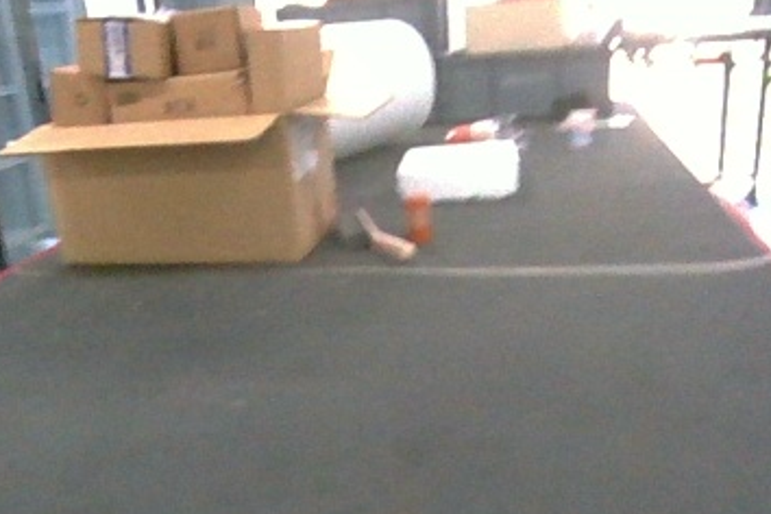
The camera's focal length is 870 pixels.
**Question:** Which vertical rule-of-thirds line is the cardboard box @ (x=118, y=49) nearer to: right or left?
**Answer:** Left

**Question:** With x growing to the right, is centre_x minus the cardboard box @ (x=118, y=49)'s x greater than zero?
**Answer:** Yes

